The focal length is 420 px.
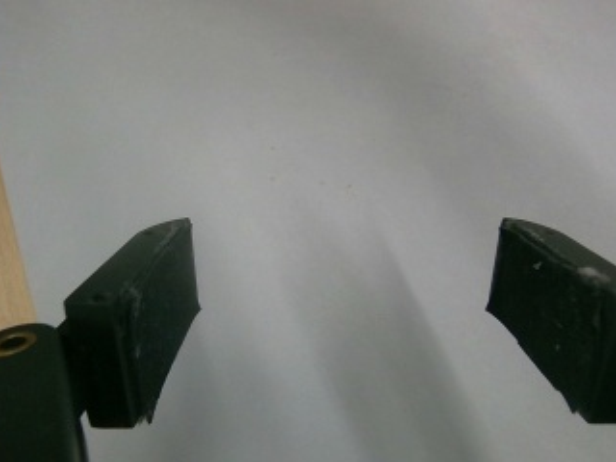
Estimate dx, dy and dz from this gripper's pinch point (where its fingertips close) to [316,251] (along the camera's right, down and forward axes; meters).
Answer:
(-0.009, 0.001, 0.040)

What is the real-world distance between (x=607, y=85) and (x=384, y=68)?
0.094 metres

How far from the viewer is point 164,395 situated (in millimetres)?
136

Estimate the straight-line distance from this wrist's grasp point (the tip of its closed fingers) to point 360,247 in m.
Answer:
0.040

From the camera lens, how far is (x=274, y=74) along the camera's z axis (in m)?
0.181

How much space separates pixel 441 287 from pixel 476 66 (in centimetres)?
10.0

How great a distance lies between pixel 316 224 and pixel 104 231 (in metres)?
0.079

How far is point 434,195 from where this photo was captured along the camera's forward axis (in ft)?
0.517

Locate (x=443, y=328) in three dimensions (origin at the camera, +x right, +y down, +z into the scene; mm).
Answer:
(46, 33, 141)

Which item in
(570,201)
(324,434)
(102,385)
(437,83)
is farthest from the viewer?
(437,83)

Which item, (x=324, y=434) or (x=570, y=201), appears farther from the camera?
(x=570, y=201)

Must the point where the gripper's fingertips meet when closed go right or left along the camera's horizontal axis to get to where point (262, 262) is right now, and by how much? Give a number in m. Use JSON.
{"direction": "left", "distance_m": 0.028}

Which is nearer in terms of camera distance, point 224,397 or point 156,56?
point 224,397

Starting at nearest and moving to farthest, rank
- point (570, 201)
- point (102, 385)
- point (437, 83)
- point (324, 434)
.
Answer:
1. point (102, 385)
2. point (324, 434)
3. point (570, 201)
4. point (437, 83)

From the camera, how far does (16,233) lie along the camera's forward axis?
0.524ft

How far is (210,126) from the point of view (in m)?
0.173

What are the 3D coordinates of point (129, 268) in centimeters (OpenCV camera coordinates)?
(-3.1, 0.7, 7.4)

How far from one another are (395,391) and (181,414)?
0.226 ft

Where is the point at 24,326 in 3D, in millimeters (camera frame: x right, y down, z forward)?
(-46, 15, 68)

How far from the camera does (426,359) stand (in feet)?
0.453

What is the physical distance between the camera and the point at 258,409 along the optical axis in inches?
5.26

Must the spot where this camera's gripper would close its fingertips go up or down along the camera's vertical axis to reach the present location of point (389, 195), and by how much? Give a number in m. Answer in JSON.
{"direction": "up", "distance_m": 0.020}

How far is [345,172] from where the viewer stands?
0.163m

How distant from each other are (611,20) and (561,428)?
0.578 ft

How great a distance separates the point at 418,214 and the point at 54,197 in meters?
0.140

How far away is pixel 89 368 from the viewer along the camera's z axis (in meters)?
0.068

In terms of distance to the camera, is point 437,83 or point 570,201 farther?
point 437,83
